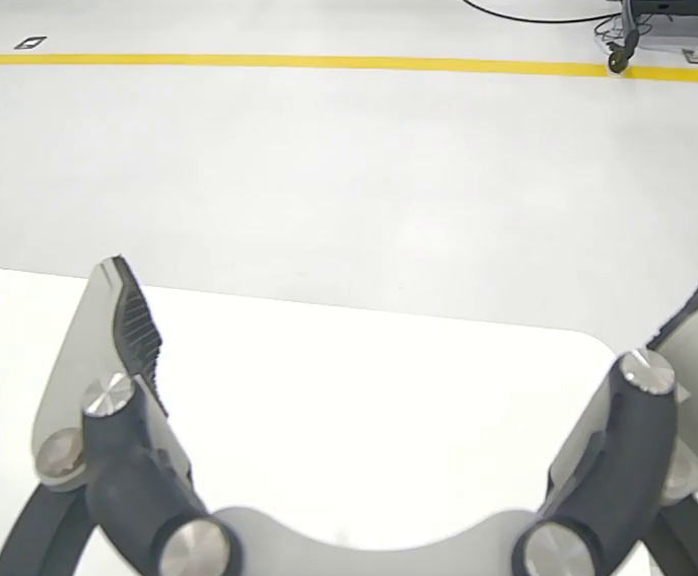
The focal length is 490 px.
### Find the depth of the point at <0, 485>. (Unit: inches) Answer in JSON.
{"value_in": 13.9}

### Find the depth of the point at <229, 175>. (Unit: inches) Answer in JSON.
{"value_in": 57.2}

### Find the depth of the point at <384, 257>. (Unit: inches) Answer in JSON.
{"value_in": 46.5}

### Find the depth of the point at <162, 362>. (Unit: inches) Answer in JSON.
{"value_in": 15.2}

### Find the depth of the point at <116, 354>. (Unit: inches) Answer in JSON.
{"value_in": 3.8}

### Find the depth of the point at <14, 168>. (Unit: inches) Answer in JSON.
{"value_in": 63.9}

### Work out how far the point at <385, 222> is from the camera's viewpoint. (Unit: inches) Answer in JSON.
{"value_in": 49.2}

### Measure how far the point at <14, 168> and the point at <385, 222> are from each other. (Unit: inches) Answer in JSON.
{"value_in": 49.5}

